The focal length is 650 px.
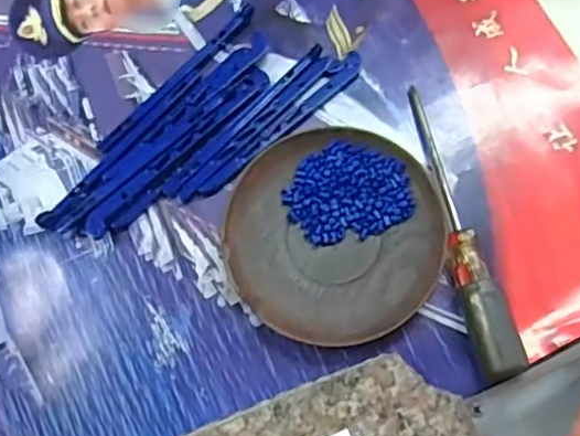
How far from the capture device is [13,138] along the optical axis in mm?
380

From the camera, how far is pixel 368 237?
35.2 centimetres

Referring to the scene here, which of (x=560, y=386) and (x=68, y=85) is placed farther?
(x=68, y=85)

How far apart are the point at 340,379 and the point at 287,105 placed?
158 millimetres

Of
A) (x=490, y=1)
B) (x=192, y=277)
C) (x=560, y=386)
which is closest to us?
(x=560, y=386)

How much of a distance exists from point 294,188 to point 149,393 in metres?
0.131

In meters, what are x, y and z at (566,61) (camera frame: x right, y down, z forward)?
(0.166, -0.094, 0.384)

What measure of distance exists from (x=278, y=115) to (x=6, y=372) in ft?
0.654

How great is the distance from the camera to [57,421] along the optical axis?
33.5 cm

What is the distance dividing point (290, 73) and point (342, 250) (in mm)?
109

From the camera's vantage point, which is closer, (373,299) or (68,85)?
(373,299)

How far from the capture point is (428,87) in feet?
1.249

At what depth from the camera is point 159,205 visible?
0.366 metres

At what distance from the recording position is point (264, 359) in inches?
13.39

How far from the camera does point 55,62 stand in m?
0.391

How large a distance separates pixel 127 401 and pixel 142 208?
10.2cm

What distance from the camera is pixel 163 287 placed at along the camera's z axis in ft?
1.155

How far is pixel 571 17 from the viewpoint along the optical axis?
39.1 centimetres

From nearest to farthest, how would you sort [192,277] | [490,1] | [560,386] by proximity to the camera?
[560,386] → [192,277] → [490,1]

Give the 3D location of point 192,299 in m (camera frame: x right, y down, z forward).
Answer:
(-0.052, 0.043, 0.350)

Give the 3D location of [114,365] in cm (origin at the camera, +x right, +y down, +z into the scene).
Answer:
(-9.1, 7.7, 34.2)

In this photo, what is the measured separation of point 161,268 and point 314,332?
91 millimetres
